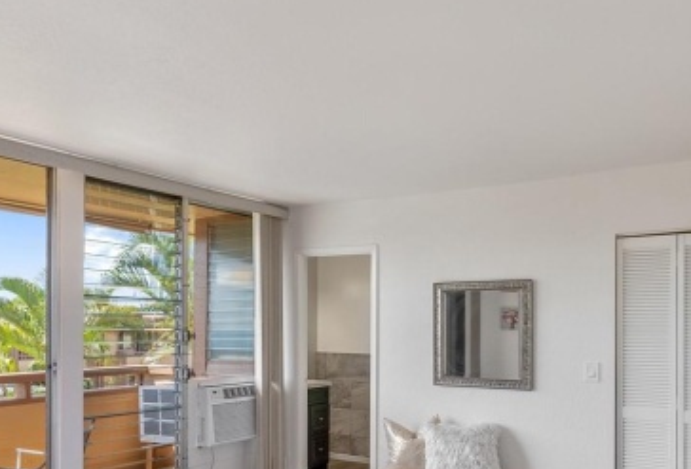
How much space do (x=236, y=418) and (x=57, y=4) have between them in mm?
3693

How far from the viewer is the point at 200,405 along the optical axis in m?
4.96

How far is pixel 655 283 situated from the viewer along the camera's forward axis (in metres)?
4.35

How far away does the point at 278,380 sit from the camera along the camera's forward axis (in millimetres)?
5524

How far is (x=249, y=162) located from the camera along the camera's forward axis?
428 centimetres

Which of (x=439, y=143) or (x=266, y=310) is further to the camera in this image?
(x=266, y=310)

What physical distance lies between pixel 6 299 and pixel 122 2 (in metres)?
3.32

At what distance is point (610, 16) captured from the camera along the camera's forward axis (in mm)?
2357

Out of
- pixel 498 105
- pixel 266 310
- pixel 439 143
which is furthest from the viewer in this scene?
pixel 266 310

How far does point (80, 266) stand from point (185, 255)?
1.00 metres

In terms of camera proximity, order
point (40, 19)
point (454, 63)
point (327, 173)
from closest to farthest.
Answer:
point (40, 19) → point (454, 63) → point (327, 173)

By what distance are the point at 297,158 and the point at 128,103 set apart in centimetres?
123

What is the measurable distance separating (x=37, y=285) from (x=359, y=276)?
3.49 meters

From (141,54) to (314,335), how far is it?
528 centimetres

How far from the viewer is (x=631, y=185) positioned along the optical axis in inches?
175

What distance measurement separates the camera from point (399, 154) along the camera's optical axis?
4101 millimetres

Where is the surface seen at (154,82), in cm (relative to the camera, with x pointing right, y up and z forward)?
(-77, 60, 289)

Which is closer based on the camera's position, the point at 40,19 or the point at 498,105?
the point at 40,19

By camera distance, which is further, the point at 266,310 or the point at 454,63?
the point at 266,310

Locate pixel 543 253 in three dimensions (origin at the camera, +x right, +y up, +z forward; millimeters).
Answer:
(1302, -148, 4694)

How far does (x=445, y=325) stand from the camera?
4997mm

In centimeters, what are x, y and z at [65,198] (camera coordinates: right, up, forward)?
(-163, 19, 406)

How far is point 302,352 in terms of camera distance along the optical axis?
18.3ft
